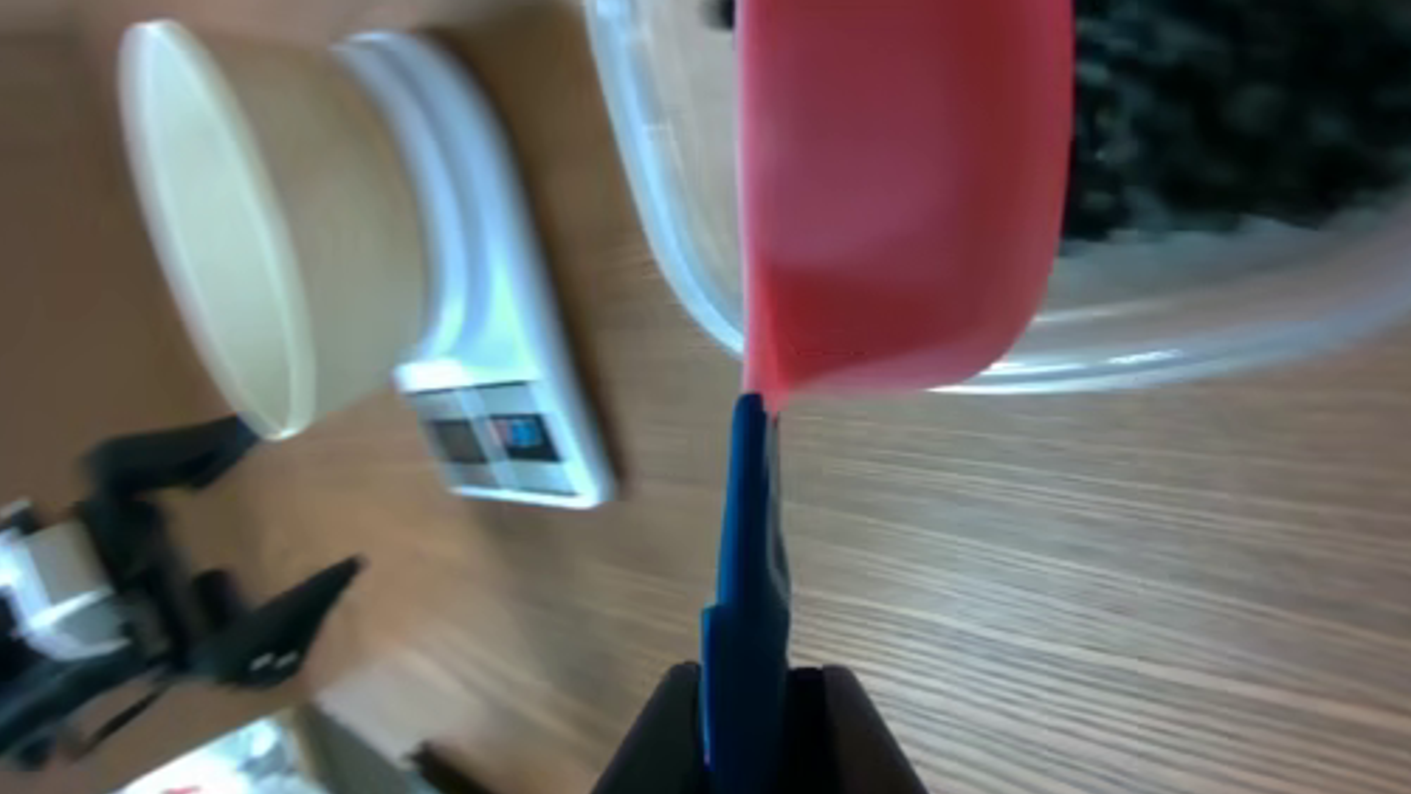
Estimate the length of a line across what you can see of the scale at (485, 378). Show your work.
True size ~ 21.5 cm
Edges: (379, 32), (527, 502)
Size in the image = sqrt((527 - 379)**2 + (502 - 32)**2) = 493 px
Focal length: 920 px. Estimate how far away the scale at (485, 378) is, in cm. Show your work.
Distance from the camera = focal length * true size / size in the image = 920 * 21.5 / 493 = 40.1 cm
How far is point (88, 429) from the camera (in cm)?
94.5
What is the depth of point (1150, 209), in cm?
16.6
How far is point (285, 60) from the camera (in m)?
0.338
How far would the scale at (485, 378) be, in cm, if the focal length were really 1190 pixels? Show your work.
Distance from the camera = focal length * true size / size in the image = 1190 * 21.5 / 493 = 51.9 cm
